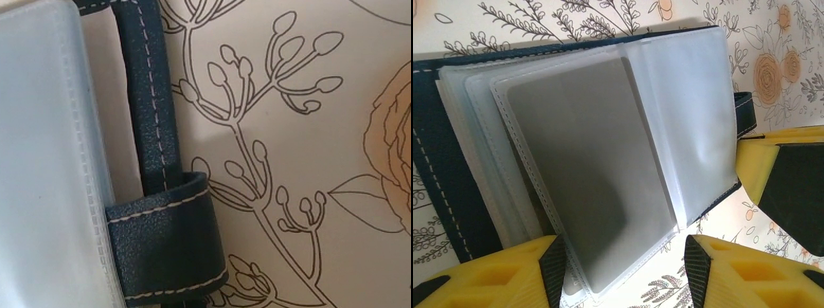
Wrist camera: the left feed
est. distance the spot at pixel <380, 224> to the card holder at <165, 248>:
4.4 centimeters.
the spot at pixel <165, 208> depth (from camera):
8.3 centimeters.
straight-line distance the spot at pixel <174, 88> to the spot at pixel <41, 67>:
2.8 centimeters.
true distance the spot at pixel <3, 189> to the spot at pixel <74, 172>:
1.8 centimeters.
